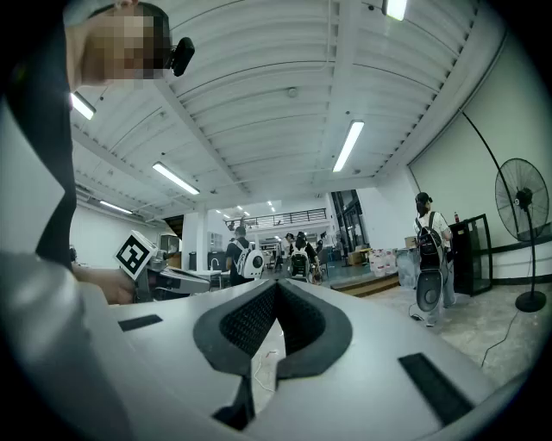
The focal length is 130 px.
Who's farther from the camera here, point (256, 165) or point (195, 260)? Point (195, 260).
Depth to point (305, 187), please. Roughly is fine. 355 cm.
Next, the distance between point (256, 165) and point (216, 272). Roughly is fine. 270 cm.
Which is farther from the spot the photo was taken from, point (397, 232) or point (268, 146)? Point (397, 232).
Which of point (216, 272) and point (224, 160) is at the greater distance from the camera? Point (216, 272).
how far is it point (268, 146) to point (224, 160)
Roughly is fine. 90 cm.
